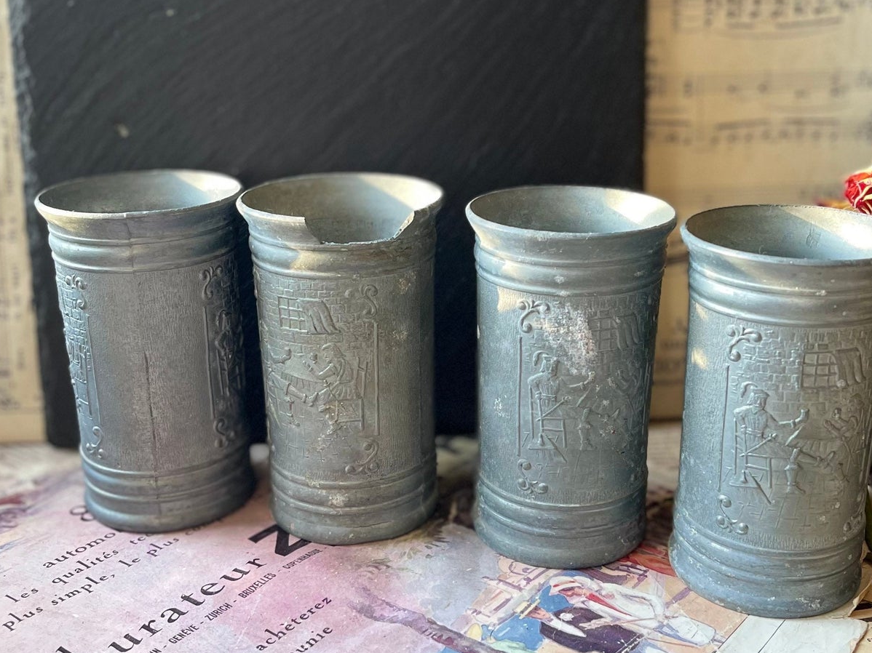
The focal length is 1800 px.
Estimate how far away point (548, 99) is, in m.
0.593
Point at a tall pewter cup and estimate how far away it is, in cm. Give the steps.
Position in the image: (782, 400)
Edge pixels: (759, 613), (801, 207)
Apparent size = sqrt((801 - 759)^2 + (613 - 207)^2) = 408 px
Physical size: about 11.3 cm
Distance from the camera = focal length * physical size / apparent size = 1800 * 11.3 / 408 = 49.9 cm
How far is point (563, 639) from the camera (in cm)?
49.4
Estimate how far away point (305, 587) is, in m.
0.521
